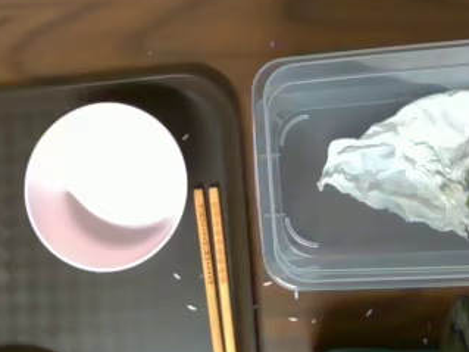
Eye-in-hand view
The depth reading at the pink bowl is 38 centimetres.
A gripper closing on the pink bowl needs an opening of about 12 centimetres.
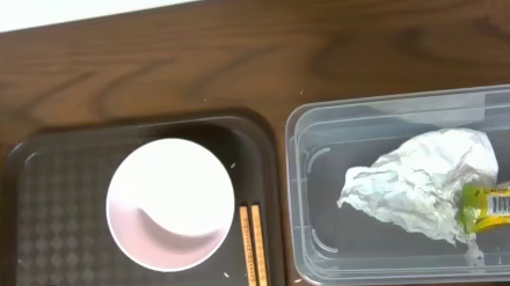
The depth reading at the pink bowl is 38 centimetres.
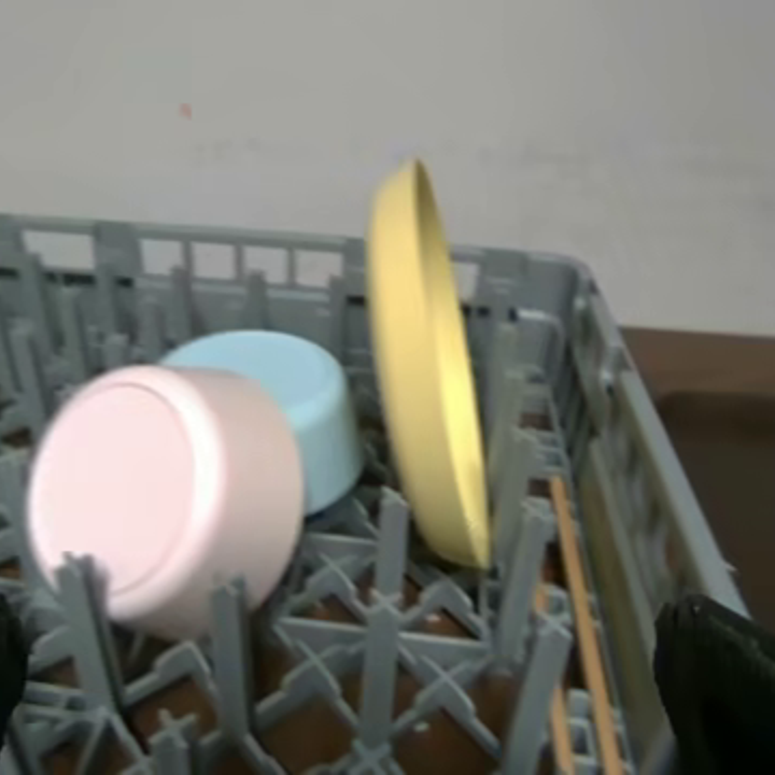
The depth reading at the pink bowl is 26 centimetres.
